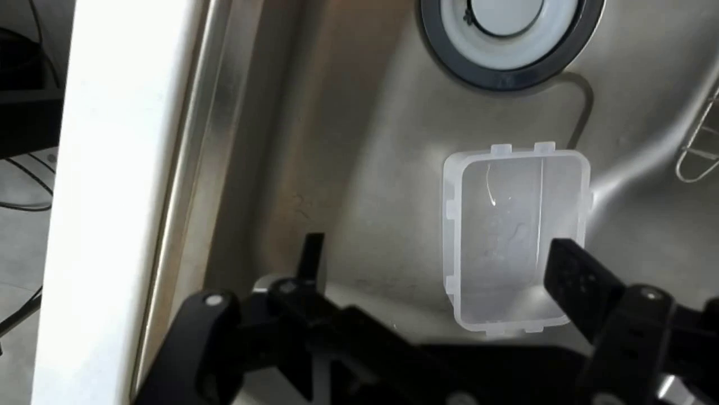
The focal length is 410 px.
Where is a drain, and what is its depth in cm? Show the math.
Position in the image: (505, 43)
Edges: (428, 45), (584, 45)
Apparent size = 584 − 428 = 156 px
Actual size ≈ 15.9 cm
Distance from the camera = focal length × actual size / apparent size = 410 × 15.9 / 156 = 41.8 cm
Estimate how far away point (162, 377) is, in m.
0.082
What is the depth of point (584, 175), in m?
0.370
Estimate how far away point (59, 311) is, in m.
0.255
